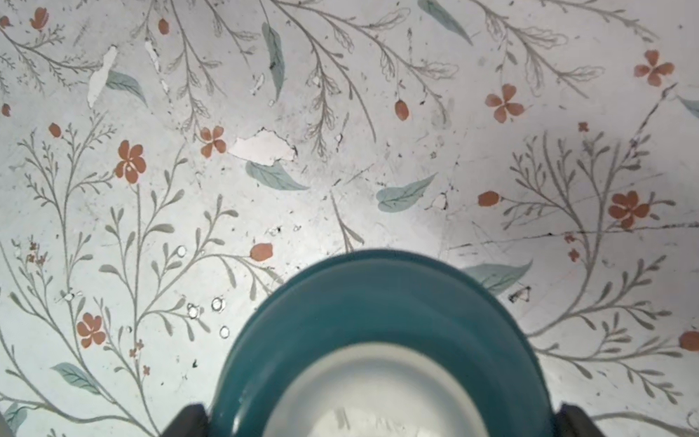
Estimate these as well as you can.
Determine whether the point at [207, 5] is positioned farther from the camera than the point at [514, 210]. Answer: Yes
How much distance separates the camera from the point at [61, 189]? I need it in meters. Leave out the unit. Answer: 0.251
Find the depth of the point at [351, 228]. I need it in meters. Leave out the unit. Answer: 0.202
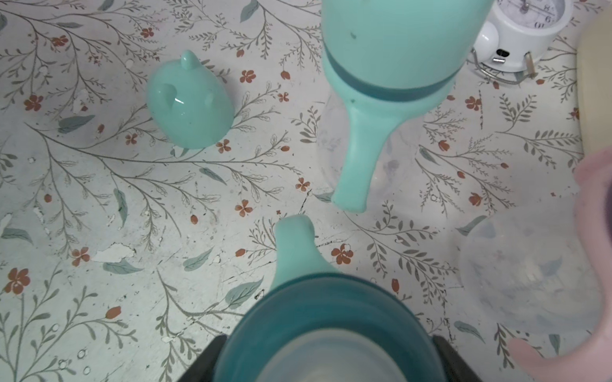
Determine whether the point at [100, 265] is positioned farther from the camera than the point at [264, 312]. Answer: Yes
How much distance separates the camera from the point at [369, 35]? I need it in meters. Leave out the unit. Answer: 0.096
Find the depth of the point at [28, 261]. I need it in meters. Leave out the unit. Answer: 0.231
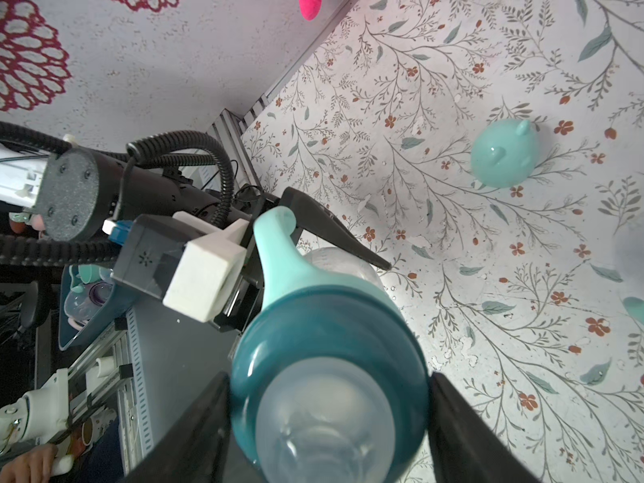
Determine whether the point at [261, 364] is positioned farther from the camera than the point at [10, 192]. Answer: No
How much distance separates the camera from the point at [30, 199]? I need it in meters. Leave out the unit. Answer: 0.261
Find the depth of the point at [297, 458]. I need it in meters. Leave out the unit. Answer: 0.073
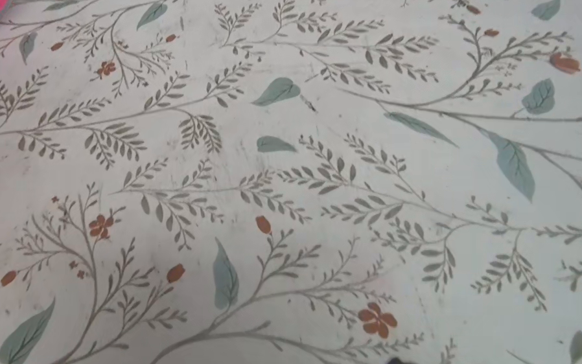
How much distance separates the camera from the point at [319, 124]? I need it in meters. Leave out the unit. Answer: 0.256
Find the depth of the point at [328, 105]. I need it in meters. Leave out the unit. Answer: 0.264
